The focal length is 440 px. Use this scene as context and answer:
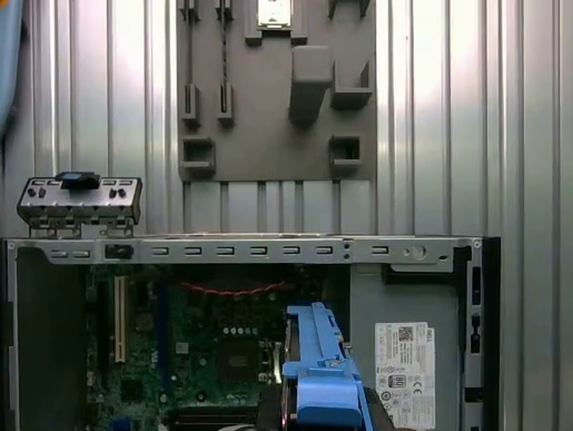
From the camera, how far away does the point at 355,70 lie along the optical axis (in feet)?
1.536

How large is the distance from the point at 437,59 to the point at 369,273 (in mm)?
287

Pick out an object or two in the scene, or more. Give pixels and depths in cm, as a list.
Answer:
- grey power-supply box (374,299): 31.0 cm

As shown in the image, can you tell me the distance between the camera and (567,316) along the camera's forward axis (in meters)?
0.468

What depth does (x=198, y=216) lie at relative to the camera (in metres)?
0.470

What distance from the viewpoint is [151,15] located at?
479 millimetres

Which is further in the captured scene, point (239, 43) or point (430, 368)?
point (239, 43)

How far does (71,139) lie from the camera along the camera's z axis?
0.474 metres

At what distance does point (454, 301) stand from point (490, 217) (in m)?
0.200

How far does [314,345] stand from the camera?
17.5 centimetres

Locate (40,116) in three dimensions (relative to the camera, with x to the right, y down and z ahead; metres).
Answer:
(-0.263, -0.106, 0.474)

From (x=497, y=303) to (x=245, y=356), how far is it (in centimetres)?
25.4

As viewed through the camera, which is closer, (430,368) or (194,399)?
(430,368)

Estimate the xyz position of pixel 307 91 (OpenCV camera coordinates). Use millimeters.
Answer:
(17, -98, 355)

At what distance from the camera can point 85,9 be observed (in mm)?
478

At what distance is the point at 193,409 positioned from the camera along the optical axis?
17.51 inches

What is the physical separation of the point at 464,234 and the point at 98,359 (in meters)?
0.406

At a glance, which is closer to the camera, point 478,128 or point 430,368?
point 430,368
